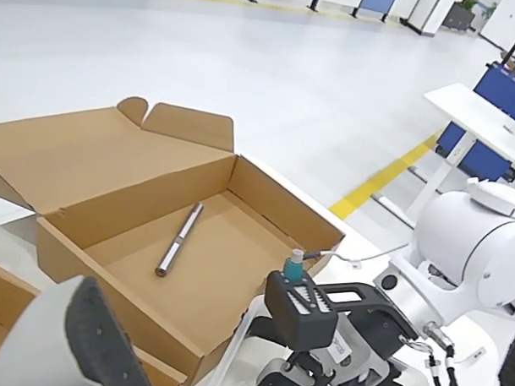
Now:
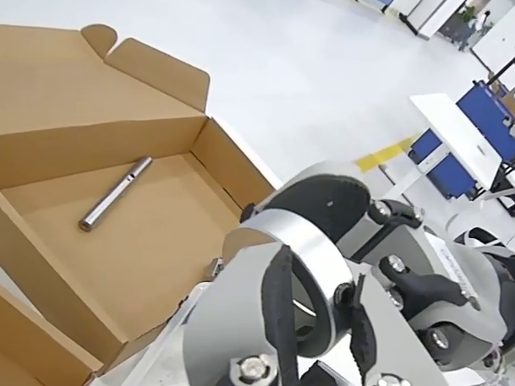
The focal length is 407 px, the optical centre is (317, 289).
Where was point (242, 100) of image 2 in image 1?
[266, 135]
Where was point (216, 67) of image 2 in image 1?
[237, 110]
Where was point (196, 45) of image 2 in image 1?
[215, 95]
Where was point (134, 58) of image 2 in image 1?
[165, 119]
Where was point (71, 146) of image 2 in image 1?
[129, 203]
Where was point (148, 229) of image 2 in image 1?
[204, 262]
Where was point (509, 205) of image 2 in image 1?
out of view
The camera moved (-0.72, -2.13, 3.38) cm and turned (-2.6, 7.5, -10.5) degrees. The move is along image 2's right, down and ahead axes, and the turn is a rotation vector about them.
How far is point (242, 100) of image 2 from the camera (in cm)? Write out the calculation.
Match in image 1: (266, 135)
Lens distortion: small
Without the rotation = (266, 135) rotated by (2.6, -7.5, 10.5) degrees = (242, 98)
Parallax in y = 98 - 100 = -2 px, too small to triangulate
Depth by eye ≈ 219.8 cm
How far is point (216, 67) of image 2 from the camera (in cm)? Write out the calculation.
Match in image 1: (237, 110)
Lens distortion: too large to triangulate
Depth by eye ≈ 221.3 cm
